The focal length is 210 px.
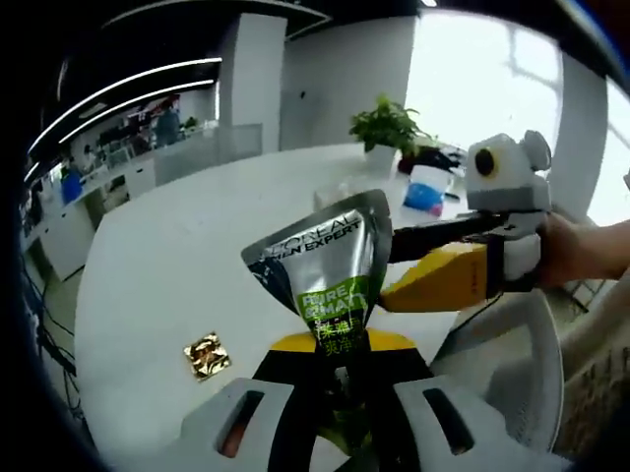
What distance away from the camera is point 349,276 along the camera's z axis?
3.65 inches

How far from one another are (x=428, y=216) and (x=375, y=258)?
582 millimetres

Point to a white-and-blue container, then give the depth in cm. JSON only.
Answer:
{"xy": [428, 189], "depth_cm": 61.0}

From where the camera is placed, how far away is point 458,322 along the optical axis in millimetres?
301

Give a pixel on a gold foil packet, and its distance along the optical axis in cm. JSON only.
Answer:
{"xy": [207, 355], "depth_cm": 22.5}

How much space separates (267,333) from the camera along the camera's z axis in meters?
0.273

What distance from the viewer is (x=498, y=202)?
12.4 centimetres

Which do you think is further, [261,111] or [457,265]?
[261,111]

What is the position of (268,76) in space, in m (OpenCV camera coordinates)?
(-0.872, -2.137, 1.951)

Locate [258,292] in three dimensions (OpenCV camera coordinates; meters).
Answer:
(-0.133, 0.087, 0.334)

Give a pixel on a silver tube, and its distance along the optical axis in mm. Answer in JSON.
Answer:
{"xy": [330, 261], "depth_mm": 95}

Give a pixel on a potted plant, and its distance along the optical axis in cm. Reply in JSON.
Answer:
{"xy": [384, 126], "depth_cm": 84.6}

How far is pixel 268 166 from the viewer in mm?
916

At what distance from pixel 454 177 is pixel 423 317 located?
2.945ft

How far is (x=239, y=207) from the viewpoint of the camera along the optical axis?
568 mm

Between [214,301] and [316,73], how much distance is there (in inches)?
126.90

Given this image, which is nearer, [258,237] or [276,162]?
[258,237]

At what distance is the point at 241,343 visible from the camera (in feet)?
0.831

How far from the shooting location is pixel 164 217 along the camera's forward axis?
506 millimetres

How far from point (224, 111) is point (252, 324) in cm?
284.4

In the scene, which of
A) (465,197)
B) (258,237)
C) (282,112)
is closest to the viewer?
(258,237)
